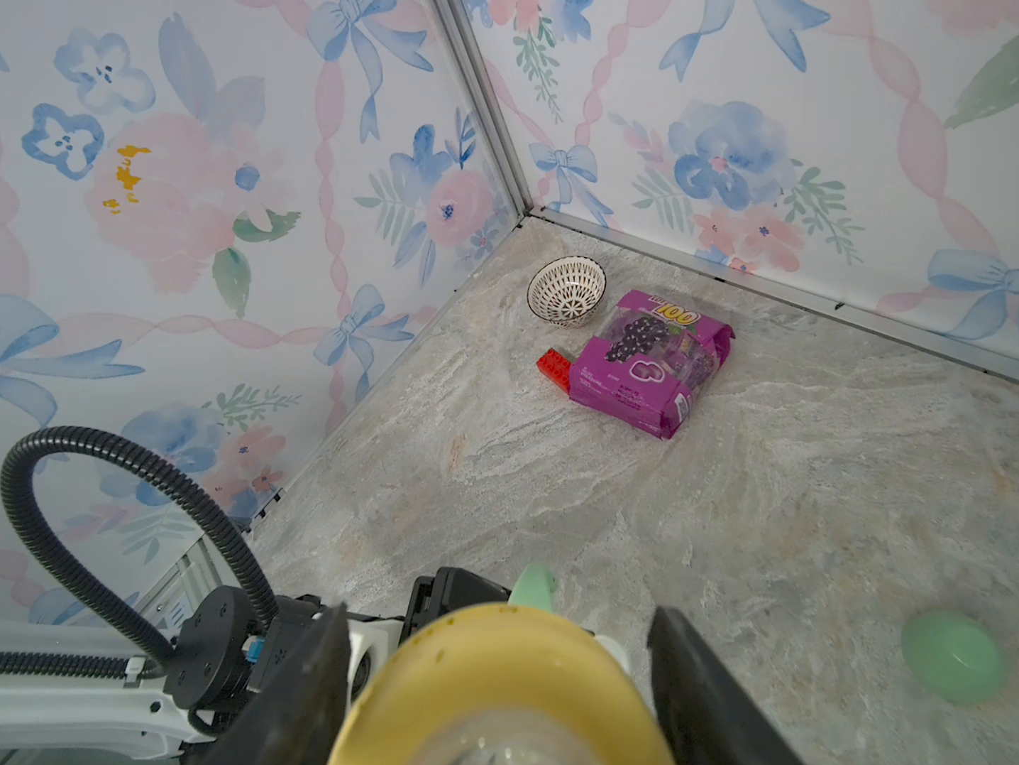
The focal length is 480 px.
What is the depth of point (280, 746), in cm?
6.8
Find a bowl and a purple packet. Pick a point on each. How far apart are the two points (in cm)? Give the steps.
Bowl: at (565, 290), depth ≈ 73.4 cm
Purple packet: at (646, 365), depth ≈ 55.2 cm
Difference across the image ≈ 12.9 cm
Depth difference = 73.4 - 55.2 = 18.2 cm
Straight-line distance = √(difference across the image² + depth difference²) = √(12.9² + 18.2²) = 22.3 cm
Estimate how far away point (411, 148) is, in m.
0.750
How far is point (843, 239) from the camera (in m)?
0.547
